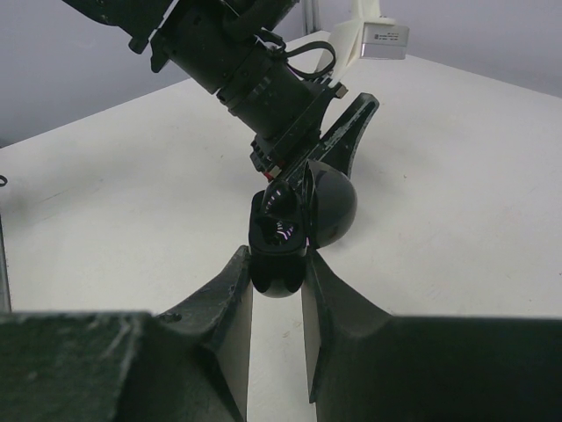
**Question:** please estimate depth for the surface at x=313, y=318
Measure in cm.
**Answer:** 10.2 centimeters

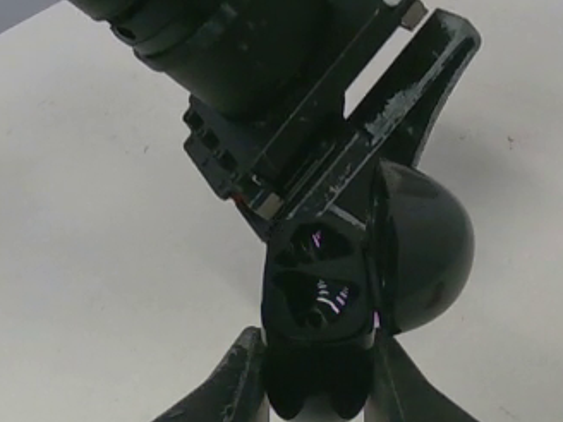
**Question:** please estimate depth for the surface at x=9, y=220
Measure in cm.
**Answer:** 43.8 centimeters

